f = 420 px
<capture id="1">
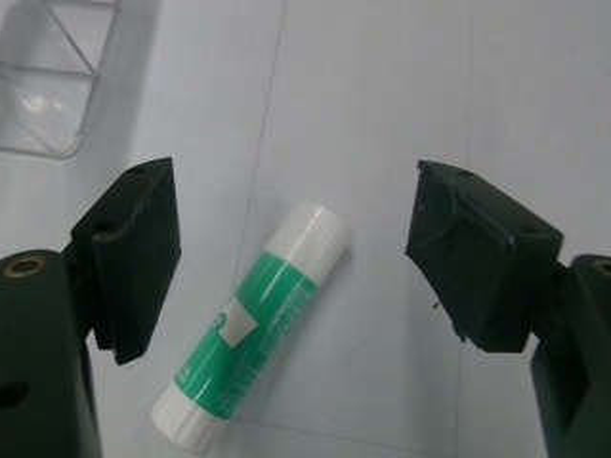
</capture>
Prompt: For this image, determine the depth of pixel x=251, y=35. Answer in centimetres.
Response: 20.2 centimeters

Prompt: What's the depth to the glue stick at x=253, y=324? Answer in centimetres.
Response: 14.3 centimeters

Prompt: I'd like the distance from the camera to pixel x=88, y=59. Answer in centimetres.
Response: 19.7 centimeters

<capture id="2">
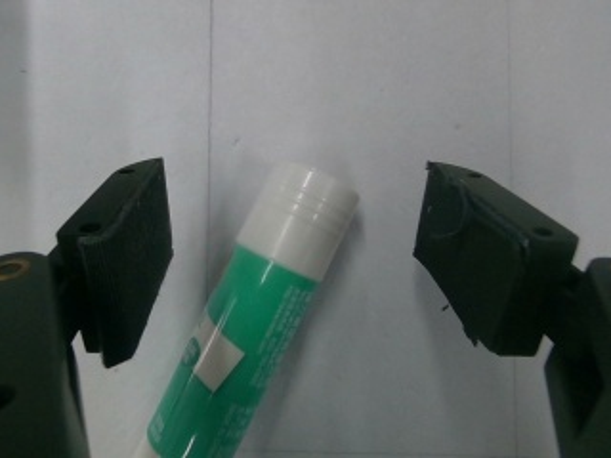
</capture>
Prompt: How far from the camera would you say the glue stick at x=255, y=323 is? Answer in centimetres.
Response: 10.2 centimeters

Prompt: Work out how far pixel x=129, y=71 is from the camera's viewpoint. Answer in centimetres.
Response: 12.8 centimeters

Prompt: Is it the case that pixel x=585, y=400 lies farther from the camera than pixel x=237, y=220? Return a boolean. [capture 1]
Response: false

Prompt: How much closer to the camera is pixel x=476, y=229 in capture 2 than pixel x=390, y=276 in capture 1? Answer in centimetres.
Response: 8.4 centimeters

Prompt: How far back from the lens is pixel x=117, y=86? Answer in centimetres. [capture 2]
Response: 12.8 centimeters

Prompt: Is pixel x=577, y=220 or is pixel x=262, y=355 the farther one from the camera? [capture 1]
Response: pixel x=577, y=220

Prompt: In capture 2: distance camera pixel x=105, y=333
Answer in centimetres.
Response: 7.8 centimeters

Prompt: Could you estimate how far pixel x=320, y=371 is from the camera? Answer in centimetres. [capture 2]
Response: 12.7 centimeters

